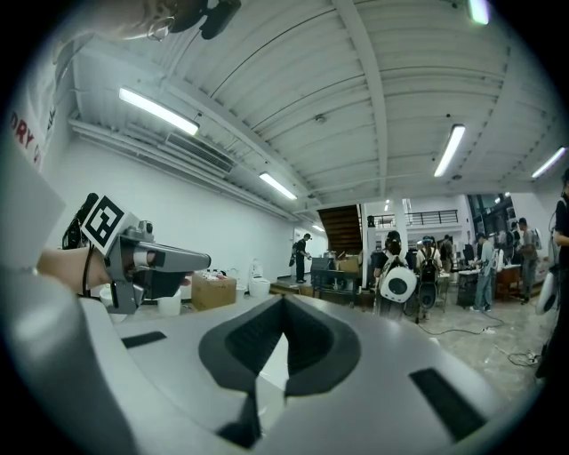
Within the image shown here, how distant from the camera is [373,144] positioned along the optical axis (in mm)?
1761

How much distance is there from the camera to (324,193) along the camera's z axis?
12.056 ft

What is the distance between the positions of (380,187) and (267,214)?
336.6 centimetres

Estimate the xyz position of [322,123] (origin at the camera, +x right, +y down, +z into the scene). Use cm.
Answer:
(48.9, -144.6, 155.2)

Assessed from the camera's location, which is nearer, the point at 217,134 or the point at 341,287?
the point at 217,134

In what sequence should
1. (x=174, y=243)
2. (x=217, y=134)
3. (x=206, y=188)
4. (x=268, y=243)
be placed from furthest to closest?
(x=268, y=243) → (x=206, y=188) → (x=174, y=243) → (x=217, y=134)

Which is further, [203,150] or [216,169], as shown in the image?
[216,169]

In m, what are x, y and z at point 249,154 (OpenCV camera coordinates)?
(-0.706, -1.388, 2.278)

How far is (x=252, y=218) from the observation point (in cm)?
390.0

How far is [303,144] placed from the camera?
6.583ft

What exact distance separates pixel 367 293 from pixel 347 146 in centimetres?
325.5

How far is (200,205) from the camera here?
2.682 metres

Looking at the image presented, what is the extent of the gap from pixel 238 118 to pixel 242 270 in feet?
11.048

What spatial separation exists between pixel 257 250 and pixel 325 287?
2.216 metres

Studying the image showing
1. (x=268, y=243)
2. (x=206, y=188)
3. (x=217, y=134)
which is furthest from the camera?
(x=268, y=243)

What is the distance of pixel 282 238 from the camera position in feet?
16.234

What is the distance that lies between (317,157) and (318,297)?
3332mm

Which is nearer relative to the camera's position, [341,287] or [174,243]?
[174,243]

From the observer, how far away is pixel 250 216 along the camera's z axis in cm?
383.9

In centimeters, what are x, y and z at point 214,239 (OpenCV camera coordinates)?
(-170.2, 27.0, 292.4)

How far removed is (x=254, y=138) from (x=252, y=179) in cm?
142.8

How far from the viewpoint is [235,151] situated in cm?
219.6

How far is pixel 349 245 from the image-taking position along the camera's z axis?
15.387ft
